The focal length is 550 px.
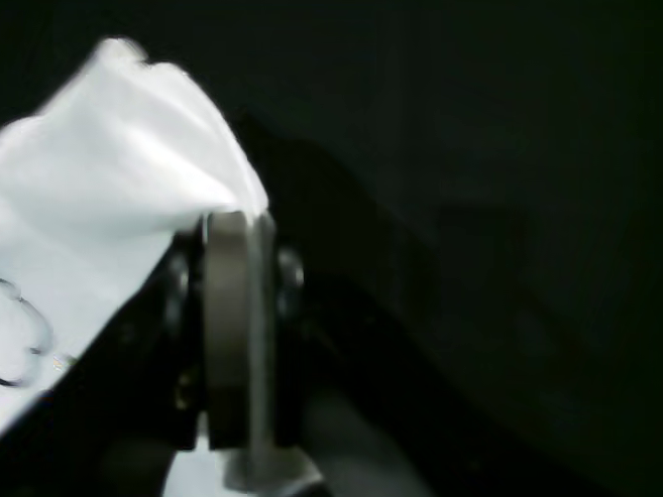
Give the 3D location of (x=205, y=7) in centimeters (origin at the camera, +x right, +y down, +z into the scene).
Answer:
(-8.0, -15.1, 33.8)

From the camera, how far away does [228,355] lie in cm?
8.9

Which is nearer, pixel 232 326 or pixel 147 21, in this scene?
pixel 232 326

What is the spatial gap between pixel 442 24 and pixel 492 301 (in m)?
0.168

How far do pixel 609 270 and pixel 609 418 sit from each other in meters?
0.073

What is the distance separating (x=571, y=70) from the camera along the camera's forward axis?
1.103 ft

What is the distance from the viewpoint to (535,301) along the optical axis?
0.295 metres

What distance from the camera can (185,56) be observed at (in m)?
0.327

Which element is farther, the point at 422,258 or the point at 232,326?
the point at 422,258

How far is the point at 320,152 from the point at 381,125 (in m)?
0.038

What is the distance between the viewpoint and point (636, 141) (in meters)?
0.325

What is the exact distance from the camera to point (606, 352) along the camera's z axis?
0.290 m

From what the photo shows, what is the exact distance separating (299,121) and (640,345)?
0.207m

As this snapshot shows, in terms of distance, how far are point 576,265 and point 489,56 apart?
129 mm

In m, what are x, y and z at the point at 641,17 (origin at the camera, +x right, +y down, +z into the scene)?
(0.176, -0.134, 0.348)

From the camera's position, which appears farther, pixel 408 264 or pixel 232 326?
pixel 408 264

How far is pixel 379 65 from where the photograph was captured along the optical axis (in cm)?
33.2

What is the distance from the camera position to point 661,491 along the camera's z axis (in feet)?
0.892

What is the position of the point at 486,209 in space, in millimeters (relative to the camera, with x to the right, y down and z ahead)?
(80, -21, 309)

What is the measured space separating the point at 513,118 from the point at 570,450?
0.570 feet

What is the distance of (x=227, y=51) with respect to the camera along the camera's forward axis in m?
0.329
